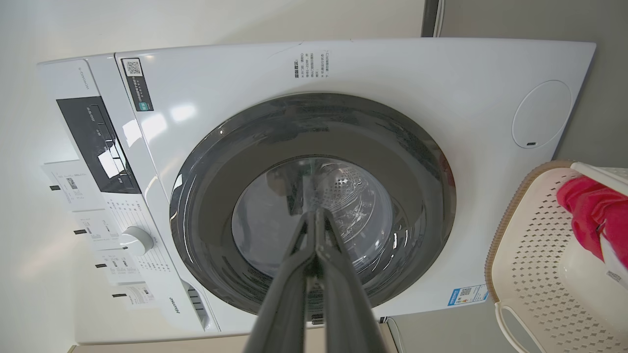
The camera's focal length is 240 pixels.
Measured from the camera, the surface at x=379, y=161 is 13.5 inches away.
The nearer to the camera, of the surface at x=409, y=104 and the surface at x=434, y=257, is the surface at x=409, y=104.
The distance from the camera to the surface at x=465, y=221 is 17.6 inches.
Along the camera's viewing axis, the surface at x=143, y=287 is 20.4 inches out.
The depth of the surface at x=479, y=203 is 16.9 inches.
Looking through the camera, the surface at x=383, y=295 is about 19.7 inches away.
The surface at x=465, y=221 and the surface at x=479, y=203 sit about 1.7 inches from each other.
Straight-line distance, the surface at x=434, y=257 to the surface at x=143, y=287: 24.1 inches.
